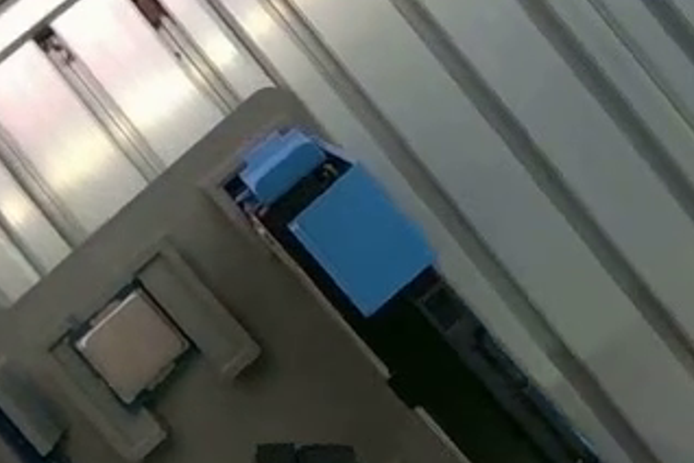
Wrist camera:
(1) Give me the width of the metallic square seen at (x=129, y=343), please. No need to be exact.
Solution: 32 millimeters
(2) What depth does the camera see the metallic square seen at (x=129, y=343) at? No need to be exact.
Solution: 321 millimeters
